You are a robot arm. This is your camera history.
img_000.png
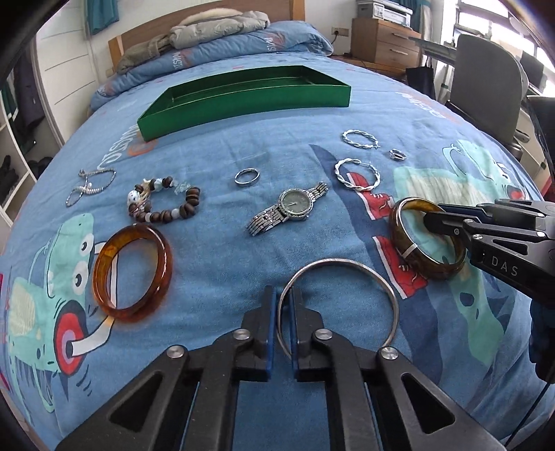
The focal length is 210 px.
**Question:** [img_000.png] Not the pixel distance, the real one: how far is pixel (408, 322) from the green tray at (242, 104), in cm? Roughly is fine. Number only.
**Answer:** 28

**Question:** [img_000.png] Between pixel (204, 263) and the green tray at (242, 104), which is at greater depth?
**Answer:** green tray at (242, 104)

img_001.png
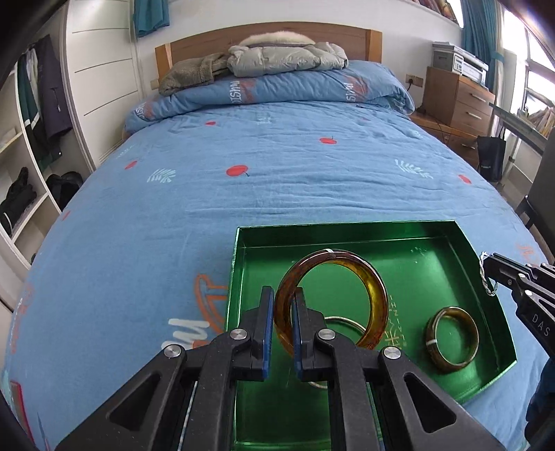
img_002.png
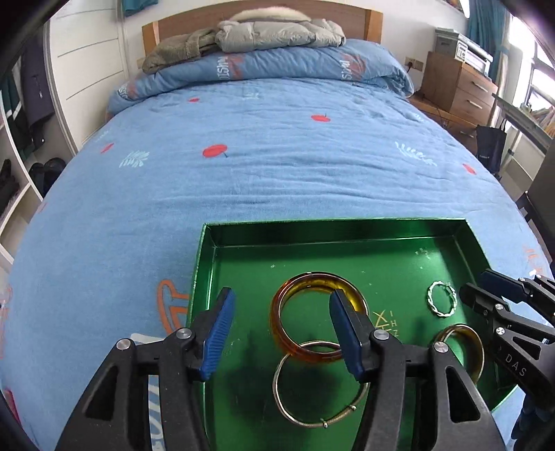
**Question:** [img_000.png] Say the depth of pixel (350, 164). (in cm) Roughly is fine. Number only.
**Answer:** 17

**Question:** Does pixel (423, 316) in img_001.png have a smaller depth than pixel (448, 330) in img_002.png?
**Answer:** nope

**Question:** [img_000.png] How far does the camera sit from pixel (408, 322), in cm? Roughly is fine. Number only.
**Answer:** 10

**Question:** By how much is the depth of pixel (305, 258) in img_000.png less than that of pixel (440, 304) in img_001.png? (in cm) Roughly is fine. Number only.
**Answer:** 6

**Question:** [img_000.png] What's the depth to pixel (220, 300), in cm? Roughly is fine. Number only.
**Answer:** 12

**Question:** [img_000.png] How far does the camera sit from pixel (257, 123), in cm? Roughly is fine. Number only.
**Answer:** 22

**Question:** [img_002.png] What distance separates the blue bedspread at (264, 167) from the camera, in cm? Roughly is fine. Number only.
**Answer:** 29

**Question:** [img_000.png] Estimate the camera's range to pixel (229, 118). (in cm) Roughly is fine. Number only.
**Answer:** 24

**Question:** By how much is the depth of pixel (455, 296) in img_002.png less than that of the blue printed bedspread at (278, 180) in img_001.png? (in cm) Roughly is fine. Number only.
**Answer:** 20

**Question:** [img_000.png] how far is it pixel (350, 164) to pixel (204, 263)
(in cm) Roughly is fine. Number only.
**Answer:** 14

